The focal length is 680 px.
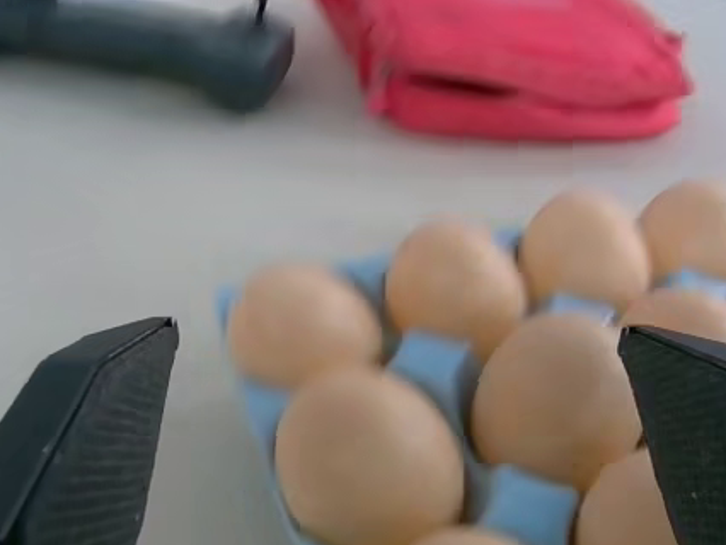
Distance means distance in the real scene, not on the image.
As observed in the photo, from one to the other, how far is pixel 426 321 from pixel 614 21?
326mm

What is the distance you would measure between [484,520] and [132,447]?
7.9cm

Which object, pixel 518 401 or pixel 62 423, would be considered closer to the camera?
pixel 62 423

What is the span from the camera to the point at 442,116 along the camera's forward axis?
351 mm

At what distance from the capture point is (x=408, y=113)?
351 mm

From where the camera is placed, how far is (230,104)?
371 millimetres

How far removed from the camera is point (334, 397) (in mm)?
141

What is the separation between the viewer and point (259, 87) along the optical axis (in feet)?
1.19

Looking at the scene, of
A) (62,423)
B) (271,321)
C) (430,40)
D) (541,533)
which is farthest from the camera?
(430,40)

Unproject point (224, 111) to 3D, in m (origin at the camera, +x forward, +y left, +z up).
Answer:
(0.374, 0.077, 0.089)

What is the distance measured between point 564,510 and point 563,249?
7.9 cm

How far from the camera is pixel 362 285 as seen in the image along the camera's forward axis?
0.610 feet

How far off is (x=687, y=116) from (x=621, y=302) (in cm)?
30.5

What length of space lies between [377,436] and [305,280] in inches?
2.04

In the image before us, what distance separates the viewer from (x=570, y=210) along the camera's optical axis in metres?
0.19

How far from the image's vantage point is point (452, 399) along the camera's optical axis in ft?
0.49

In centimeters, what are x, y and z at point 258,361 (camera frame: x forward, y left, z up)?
(15.9, 2.5, -2.1)

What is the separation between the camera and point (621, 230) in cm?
18.9

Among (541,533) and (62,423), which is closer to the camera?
(62,423)

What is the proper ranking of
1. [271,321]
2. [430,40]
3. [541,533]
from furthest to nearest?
[430,40]
[271,321]
[541,533]

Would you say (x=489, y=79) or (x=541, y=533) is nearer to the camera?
(x=541, y=533)

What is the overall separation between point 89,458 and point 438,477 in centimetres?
8.4

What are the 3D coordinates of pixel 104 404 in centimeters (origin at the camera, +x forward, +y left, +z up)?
(7.2, 2.8, -1.5)
